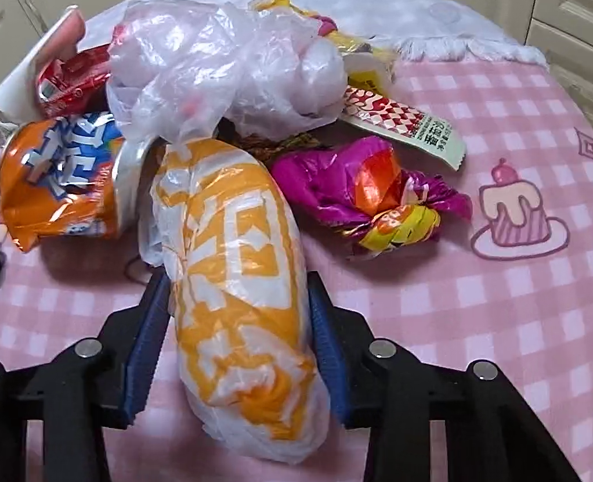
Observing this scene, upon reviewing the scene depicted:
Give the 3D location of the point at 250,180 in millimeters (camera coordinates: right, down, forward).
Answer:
(-15, -20, 119)

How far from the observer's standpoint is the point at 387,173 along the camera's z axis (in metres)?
0.119

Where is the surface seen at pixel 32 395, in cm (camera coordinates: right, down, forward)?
(-5.5, 3.7, 5.8)

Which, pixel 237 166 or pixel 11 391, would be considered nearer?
pixel 11 391

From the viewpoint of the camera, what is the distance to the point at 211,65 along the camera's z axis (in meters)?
0.119

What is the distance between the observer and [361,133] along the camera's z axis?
6.73 inches

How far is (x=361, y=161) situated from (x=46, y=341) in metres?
0.160

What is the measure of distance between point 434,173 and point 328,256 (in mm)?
64

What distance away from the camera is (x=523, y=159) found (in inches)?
6.08

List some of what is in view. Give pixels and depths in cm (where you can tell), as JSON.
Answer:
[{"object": "crumpled clear bag", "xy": [222, 78]}, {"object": "orange-and-white plastic bag", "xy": [240, 240], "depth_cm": 10.2}, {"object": "crushed orange can", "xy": [60, 182], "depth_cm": 14.5}, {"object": "purple foil wrapper", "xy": [373, 193], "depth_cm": 11.6}]

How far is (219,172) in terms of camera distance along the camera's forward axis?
12.1 cm

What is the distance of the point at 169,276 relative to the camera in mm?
111

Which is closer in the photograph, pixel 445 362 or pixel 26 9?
pixel 445 362

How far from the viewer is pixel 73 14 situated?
6.45 inches

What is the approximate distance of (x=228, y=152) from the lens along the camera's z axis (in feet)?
0.417

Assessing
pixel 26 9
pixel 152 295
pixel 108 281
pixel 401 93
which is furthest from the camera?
pixel 26 9

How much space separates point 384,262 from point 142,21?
0.480 ft

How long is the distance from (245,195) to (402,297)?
7.1cm
